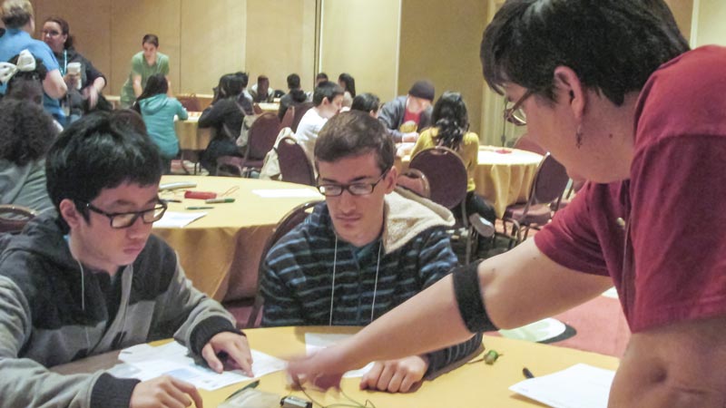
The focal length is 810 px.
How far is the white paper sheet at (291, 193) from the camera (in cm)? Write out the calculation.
Edges: (253, 193), (319, 193)
True span ~ 35.0 cm
Span in the image = 319 - 253 = 66 px
Depth = focal length * true span / span in the image = 810 * 35.0 / 66 = 429.5 cm
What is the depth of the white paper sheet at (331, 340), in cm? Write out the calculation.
Edges: (305, 332), (366, 373)
True span ~ 17.4 cm
Span in the image = sqrt((366 - 305)**2 + (373 - 332)**2) = 73 px
Depth = focal length * true span / span in the image = 810 * 17.4 / 73 = 193.1 cm
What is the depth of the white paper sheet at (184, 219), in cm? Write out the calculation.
Edges: (154, 227), (207, 212)
True span ~ 23.4 cm
Span in the image = sqrt((207 - 154)**2 + (227 - 212)**2) = 55 px
Depth = focal length * true span / span in the image = 810 * 23.4 / 55 = 344.6 cm
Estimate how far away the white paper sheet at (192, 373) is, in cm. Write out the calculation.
Edges: (120, 350), (283, 368)
True span ~ 34.8 cm
Span in the image = sqrt((283 - 120)**2 + (368 - 350)**2) = 164 px
Depth = focal length * true span / span in the image = 810 * 34.8 / 164 = 171.9 cm
